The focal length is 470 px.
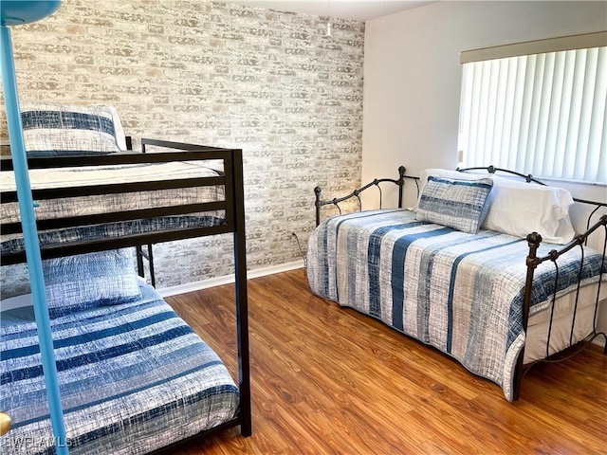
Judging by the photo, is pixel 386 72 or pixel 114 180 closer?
pixel 114 180

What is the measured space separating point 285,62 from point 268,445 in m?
2.89

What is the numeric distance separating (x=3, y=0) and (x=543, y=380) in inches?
105

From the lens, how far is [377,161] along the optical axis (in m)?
4.22

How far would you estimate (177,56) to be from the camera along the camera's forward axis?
3279 mm

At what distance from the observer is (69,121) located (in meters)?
2.48

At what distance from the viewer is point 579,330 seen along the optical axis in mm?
2576

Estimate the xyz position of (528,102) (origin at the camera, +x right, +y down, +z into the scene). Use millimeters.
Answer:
(1458, -807, 3012)

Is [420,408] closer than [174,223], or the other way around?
[174,223]

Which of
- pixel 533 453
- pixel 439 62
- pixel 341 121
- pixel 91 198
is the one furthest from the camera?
pixel 341 121

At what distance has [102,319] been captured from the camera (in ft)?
7.61

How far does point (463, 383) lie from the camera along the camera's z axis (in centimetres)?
239

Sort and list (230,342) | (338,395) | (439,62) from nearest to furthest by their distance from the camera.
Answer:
(338,395) < (230,342) < (439,62)

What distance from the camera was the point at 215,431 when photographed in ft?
6.23

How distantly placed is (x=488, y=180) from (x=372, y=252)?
2.82ft

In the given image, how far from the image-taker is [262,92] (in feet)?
12.1

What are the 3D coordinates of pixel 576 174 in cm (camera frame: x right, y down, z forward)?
(166, -32, 283)

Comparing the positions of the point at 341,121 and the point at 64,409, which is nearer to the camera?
the point at 64,409

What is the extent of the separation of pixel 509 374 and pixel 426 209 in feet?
4.30

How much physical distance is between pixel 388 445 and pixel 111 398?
1120 mm

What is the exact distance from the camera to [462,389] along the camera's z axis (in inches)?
92.0

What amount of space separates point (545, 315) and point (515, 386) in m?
0.39

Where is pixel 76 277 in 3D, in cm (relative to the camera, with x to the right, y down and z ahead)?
(-120, 26, 247)
